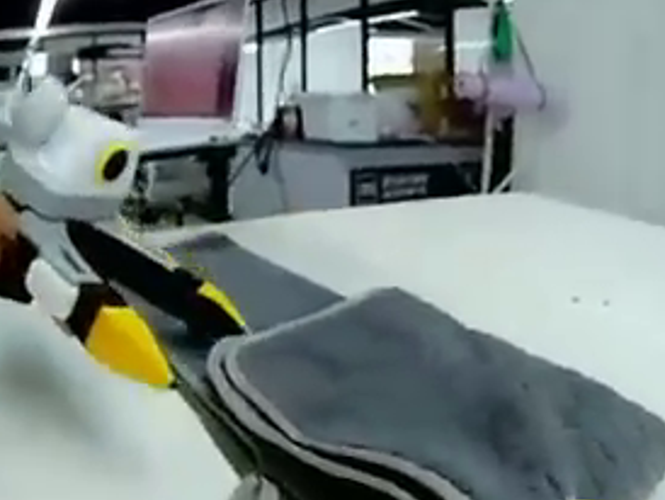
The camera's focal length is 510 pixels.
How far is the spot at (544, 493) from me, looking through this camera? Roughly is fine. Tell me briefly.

The depth is 158 mm.

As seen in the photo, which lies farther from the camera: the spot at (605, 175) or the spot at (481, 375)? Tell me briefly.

Probably the spot at (605, 175).

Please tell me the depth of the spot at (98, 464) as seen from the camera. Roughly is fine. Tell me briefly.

The spot at (98, 464) sits about 229 mm away.

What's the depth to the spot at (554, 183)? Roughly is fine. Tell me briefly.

Maybe 2695 mm.

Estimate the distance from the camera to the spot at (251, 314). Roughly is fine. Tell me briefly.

I'd say 380 mm.

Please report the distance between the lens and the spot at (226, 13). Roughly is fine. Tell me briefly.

Depth: 787 mm.

